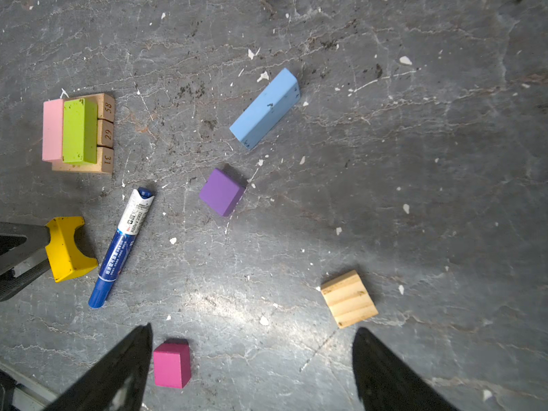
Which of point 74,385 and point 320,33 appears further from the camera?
point 320,33

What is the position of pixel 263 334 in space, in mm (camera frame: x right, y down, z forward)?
(-10, 106, 200)

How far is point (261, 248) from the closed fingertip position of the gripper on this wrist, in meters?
0.110

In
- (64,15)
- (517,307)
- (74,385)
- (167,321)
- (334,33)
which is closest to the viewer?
(74,385)

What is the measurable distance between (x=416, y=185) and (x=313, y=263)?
95 millimetres

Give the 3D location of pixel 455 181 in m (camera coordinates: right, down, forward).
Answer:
(0.128, -0.016, 0.177)

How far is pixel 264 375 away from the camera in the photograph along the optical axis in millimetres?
199

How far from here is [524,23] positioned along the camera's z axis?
172 mm

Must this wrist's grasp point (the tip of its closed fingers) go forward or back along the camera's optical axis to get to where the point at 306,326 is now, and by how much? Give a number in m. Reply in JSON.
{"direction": "forward", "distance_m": 0.100}

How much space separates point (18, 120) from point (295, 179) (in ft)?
1.226

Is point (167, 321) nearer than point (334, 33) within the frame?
No

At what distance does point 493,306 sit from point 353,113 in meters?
0.159

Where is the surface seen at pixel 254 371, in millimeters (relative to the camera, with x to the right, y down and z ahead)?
(-18, 137, 201)

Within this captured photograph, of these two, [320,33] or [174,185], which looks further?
[174,185]

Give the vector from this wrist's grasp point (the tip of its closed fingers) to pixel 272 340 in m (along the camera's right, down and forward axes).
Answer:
(0.008, 0.059, 0.105)

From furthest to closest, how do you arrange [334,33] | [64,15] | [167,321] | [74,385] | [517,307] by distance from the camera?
[64,15]
[167,321]
[334,33]
[517,307]
[74,385]

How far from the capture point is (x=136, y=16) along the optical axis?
0.777ft

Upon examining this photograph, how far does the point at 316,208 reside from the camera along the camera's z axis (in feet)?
0.639

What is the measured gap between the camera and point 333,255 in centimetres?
19.1

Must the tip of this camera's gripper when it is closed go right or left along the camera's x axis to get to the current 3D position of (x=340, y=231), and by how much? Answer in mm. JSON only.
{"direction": "right", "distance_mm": 63}

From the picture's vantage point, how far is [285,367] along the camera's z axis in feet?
0.643

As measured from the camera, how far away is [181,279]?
0.715 ft

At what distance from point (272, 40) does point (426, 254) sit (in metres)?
0.208

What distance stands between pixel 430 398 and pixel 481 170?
0.165m

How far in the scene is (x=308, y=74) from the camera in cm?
20.0

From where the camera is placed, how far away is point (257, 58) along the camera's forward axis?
8.22 inches

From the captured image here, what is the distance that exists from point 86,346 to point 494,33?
1.486 feet
